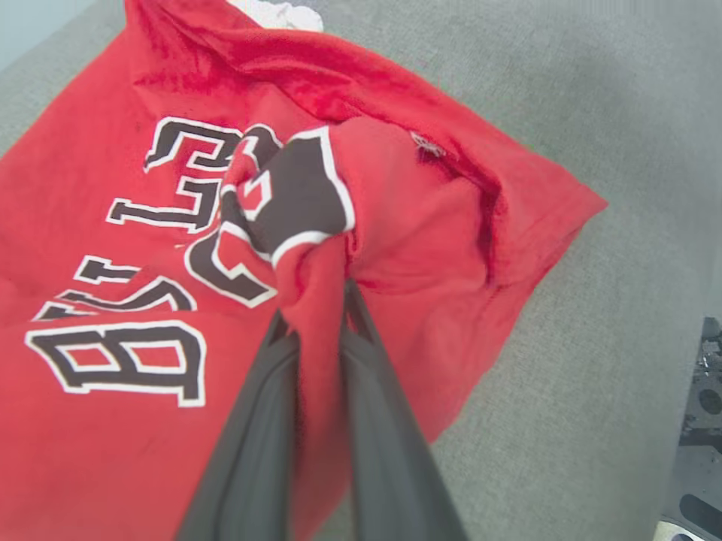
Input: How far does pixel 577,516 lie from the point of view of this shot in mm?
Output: 155
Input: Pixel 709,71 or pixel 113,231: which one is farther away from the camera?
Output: pixel 709,71
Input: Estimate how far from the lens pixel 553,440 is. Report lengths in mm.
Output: 164
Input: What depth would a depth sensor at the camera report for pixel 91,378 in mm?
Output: 123
